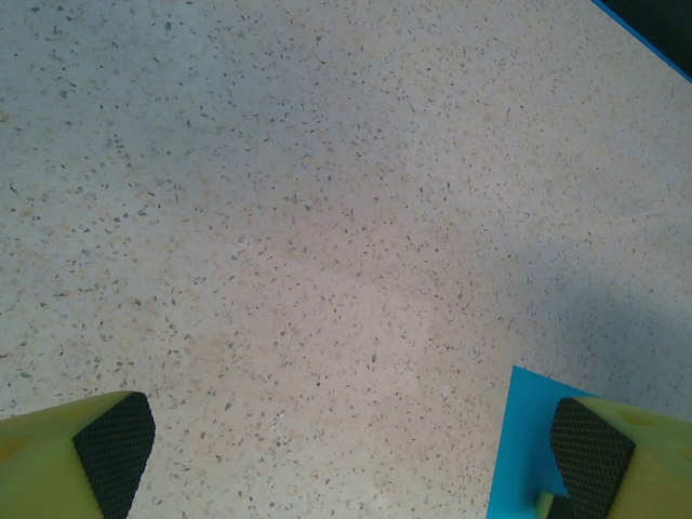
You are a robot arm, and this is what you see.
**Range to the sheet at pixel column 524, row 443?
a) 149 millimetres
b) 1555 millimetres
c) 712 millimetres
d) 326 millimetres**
d

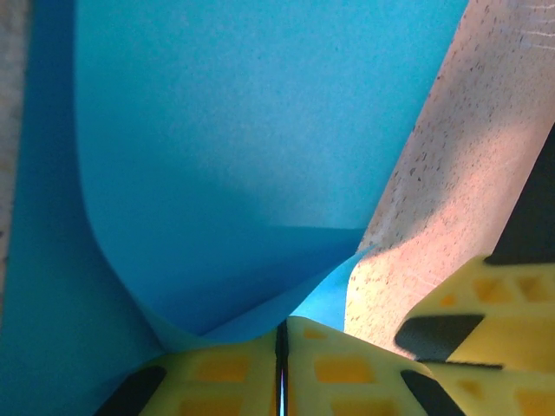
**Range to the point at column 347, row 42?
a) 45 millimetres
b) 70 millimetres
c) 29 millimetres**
b

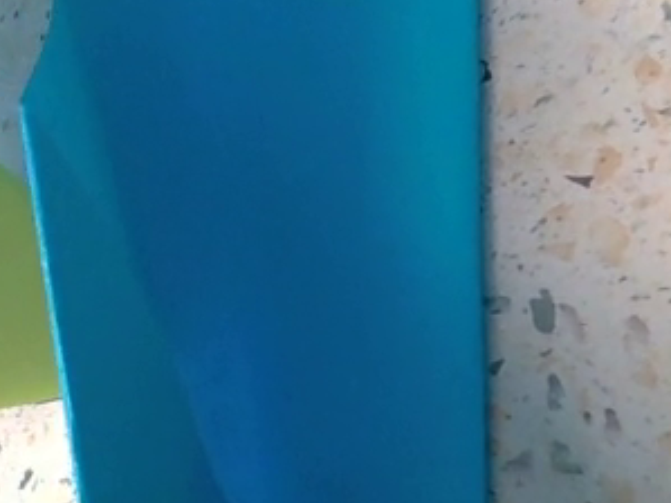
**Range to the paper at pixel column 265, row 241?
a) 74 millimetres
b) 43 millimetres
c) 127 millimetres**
c

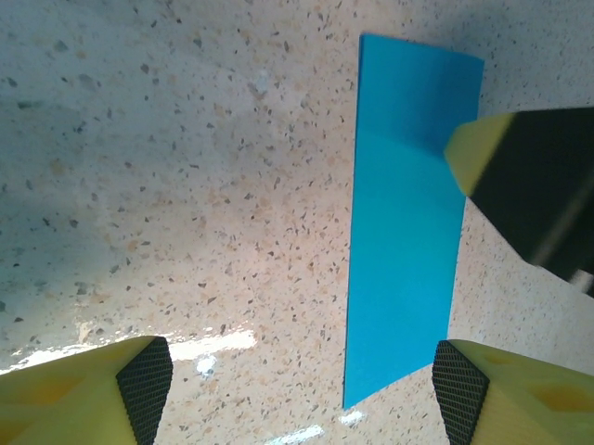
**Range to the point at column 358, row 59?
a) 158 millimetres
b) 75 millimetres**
a

